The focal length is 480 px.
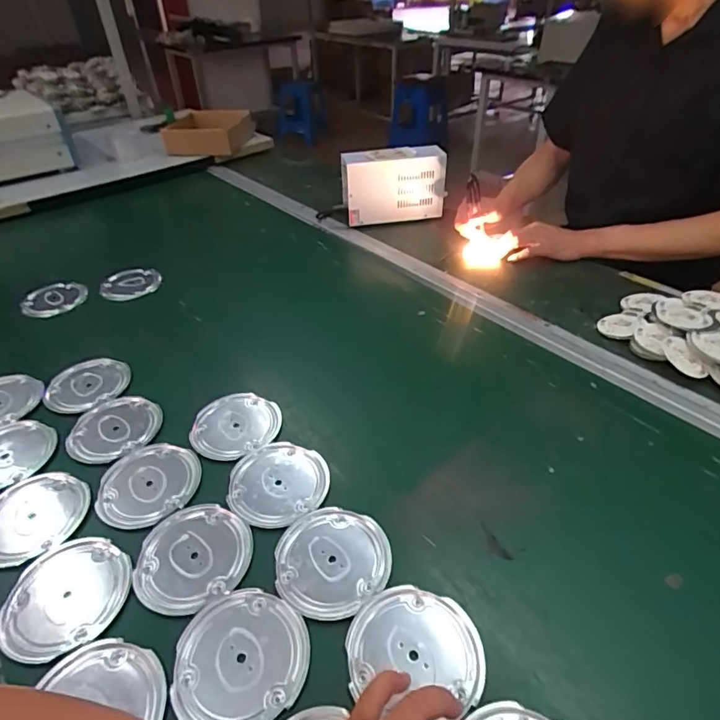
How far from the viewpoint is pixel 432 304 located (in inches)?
30.49

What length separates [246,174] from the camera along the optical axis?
4.175 feet

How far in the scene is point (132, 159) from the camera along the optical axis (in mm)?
1272

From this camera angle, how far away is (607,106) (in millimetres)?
887

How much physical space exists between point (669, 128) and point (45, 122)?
1.336 meters

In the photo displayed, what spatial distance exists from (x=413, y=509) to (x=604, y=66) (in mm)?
848

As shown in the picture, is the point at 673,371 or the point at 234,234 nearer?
the point at 673,371

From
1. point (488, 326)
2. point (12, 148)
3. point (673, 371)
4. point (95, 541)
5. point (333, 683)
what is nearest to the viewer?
point (333, 683)

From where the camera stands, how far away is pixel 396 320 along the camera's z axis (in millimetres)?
764

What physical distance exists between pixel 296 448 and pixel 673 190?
30.22 inches

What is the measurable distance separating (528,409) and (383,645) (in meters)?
0.321

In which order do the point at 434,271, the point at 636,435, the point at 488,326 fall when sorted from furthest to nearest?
1. the point at 434,271
2. the point at 488,326
3. the point at 636,435

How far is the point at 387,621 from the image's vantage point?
39.9cm

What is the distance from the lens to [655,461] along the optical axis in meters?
0.515

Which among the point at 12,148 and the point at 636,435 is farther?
the point at 12,148

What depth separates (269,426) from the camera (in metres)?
0.572

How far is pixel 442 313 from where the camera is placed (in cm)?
75.5

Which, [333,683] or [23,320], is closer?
[333,683]

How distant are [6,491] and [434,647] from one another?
461mm

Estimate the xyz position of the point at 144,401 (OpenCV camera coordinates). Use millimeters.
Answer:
(-277, 53, 610)

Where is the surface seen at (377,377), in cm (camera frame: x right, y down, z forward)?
(2.5, 2.4, 67.0)

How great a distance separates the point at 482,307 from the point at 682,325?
0.269 m

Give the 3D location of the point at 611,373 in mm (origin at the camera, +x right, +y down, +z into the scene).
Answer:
(332, 18, 627)
